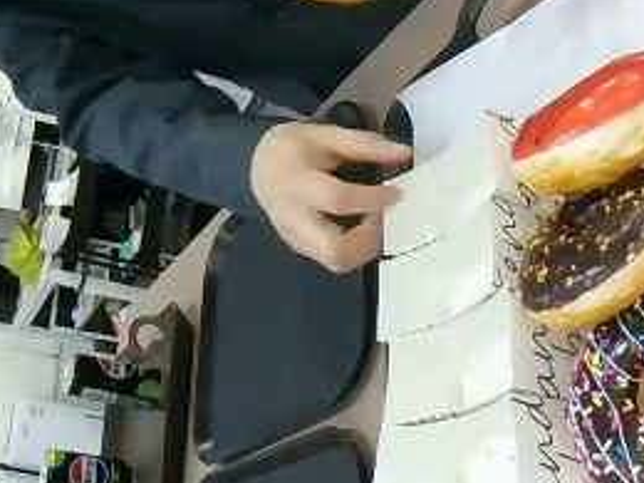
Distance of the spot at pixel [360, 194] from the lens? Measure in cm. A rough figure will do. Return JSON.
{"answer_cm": 56}
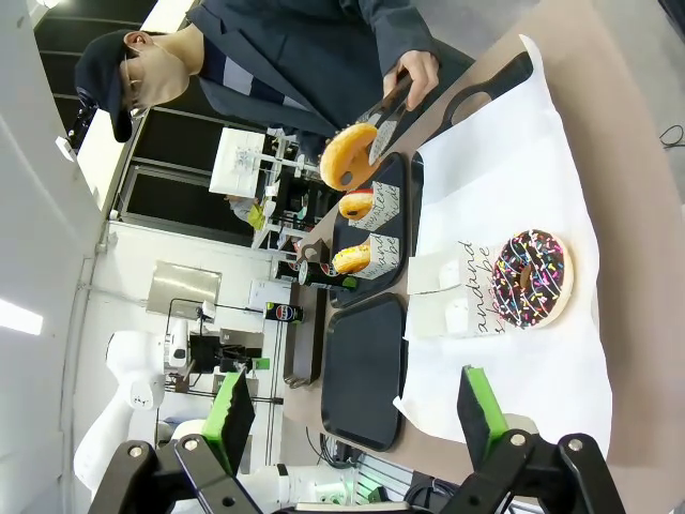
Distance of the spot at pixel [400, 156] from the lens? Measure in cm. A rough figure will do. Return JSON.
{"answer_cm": 69}
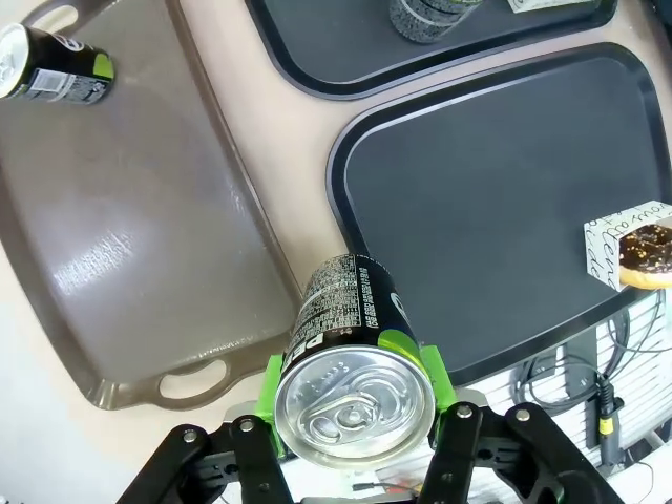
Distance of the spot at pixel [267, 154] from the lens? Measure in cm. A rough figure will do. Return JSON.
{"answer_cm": 30}
